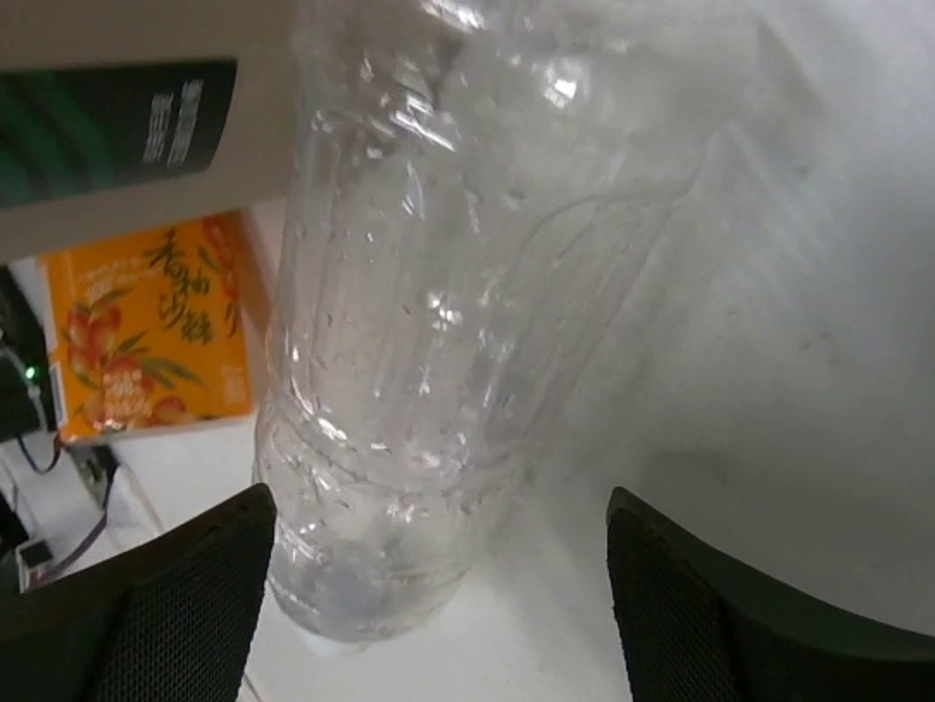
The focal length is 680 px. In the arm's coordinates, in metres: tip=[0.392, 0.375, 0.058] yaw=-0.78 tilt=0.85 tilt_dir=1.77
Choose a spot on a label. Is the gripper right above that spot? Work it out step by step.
Label: at (9, 138)
Where the gripper would land: (545, 442)
Offset right in the picture ≈ -0.029 m
Offset up in the picture ≈ 0.074 m
Picture right, in the arm's axes = (cos(yaw), sin(yaw)) = (cos(-0.78), sin(-0.78)) = (0.711, -0.703)
Picture up, in the arm's axes = (-sin(yaw), cos(yaw)) = (0.703, 0.711)
Move = offset right · picture right + offset up · picture up = -0.029 · (0.711, -0.703) + 0.074 · (0.703, 0.711) = (0.031, 0.073) m
New position = tip + move = (0.392, 0.375) + (0.031, 0.073) = (0.423, 0.448) m
Length of the move = √(0.031² + 0.073²) = 0.079 m
Lined up (within 0.02 m)? 0.079 ≥ 0.02, so no
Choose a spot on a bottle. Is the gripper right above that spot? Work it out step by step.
Bottle: at (499, 150)
Where the gripper would land: (545, 442)
Offset right in the picture ≈ -0.006 m
Offset up in the picture ≈ 0.070 m
Picture right, in the arm's axes = (cos(yaw), sin(yaw)) = (cos(-0.78), sin(-0.78)) = (0.711, -0.703)
Picture up, in the arm's axes = (-sin(yaw), cos(yaw)) = (0.703, 0.711)
Move = offset right · picture right + offset up · picture up = -0.006 · (0.711, -0.703) + 0.070 · (0.703, 0.711) = (0.045, 0.054) m
New position = tip + move = (0.392, 0.375) + (0.045, 0.054) = (0.437, 0.429) m
Length of the move = √(0.045² + 0.054²) = 0.070 m
Lined up (within 0.02 m)? 0.070 ≥ 0.02, so no
